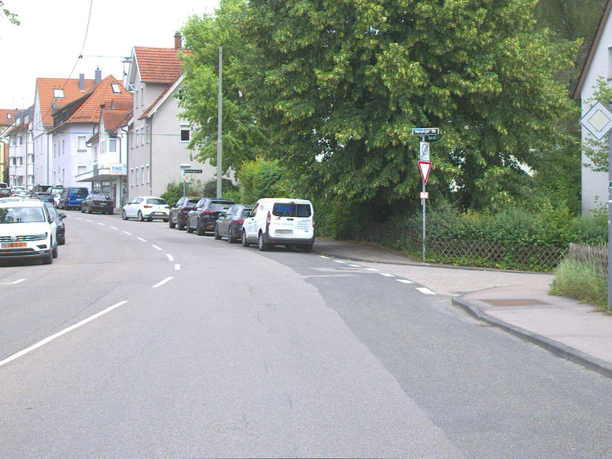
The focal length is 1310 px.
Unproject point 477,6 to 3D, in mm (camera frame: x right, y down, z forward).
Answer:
(5683, -7320, 43347)

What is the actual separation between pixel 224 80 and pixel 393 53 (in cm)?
3676

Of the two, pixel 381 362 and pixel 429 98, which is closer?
pixel 381 362

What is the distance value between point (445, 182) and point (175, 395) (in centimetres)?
3176

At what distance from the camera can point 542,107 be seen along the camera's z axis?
45514 millimetres

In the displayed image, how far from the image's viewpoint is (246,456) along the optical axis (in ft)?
25.9

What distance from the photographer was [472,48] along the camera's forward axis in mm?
42556

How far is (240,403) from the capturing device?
1007 centimetres

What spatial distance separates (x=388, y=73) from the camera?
41.9 m

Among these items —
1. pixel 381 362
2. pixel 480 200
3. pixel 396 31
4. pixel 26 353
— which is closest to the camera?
pixel 381 362

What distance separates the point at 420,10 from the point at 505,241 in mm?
7961

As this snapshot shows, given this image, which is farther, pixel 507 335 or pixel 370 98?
pixel 370 98

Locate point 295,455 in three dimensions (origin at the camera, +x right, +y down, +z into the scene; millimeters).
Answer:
(-66, 1361, 7949)

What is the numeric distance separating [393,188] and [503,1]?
7161 millimetres

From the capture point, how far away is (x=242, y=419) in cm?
923

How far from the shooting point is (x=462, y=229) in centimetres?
4063

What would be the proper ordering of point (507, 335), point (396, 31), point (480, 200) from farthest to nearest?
point (480, 200) > point (396, 31) > point (507, 335)

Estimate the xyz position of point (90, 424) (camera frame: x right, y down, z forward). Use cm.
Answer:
(-149, 134, 908)

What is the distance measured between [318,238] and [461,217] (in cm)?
533

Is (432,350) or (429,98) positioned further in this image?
(429,98)

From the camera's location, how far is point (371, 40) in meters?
41.7

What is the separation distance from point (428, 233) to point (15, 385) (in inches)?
1246

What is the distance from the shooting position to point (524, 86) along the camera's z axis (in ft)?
148
